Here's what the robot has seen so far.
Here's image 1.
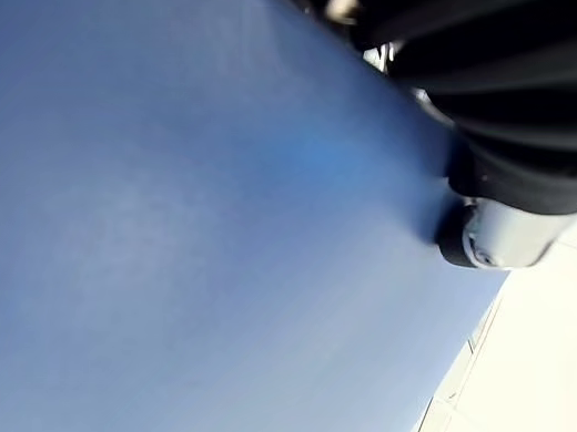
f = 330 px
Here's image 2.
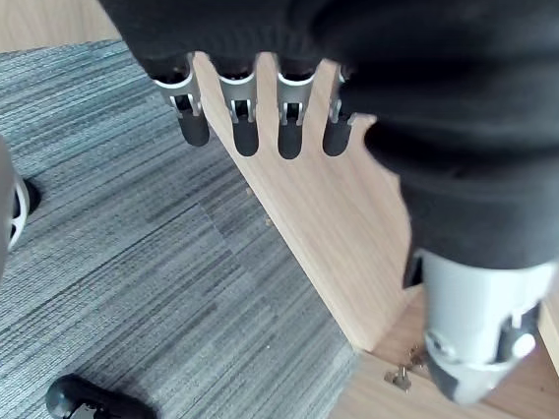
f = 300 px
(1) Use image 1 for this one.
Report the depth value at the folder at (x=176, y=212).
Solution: The folder at (x=176, y=212) sits about 8.7 centimeters away.
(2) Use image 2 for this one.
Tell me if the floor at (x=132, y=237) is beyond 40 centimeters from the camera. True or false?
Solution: true
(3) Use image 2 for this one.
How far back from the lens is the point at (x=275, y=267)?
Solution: Around 66.8 centimeters.
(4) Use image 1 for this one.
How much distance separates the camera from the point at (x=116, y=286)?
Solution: Estimated at 8.7 centimeters.
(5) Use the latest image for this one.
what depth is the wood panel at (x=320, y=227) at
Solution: Depth: 66.7 centimeters.
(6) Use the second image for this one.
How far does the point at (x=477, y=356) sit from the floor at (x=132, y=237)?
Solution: roughly 56.2 centimeters
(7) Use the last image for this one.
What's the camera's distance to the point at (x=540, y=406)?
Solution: Roughly 43.6 centimeters.
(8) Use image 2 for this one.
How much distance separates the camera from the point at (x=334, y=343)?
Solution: 72.7 centimeters or so.
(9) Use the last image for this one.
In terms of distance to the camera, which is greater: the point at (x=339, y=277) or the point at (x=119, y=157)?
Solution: I'd go with the point at (x=339, y=277).
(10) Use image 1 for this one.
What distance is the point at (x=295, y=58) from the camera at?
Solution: Maybe 8.1 centimeters.
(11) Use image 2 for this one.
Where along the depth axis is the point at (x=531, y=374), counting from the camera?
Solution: About 47.4 centimeters from the camera.
